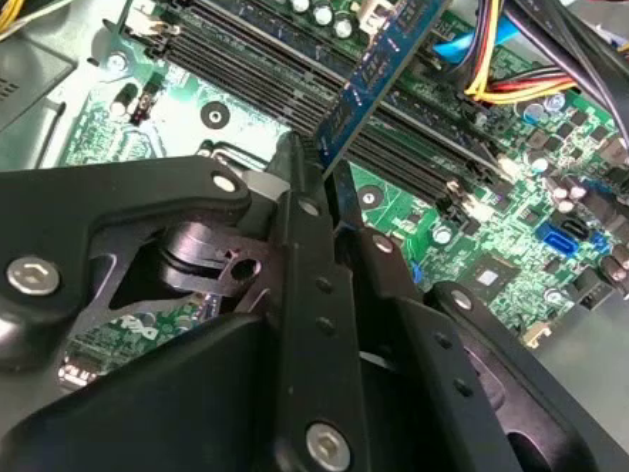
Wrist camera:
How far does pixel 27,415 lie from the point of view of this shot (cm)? approx. 6.6 cm
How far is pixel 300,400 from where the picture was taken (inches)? approx. 2.8 in
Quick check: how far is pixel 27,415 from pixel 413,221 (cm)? approx. 20.7 cm
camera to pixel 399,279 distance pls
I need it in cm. approx. 12.3 cm
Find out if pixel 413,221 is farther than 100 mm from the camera yes
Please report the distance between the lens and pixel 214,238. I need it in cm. approx. 11.4 cm
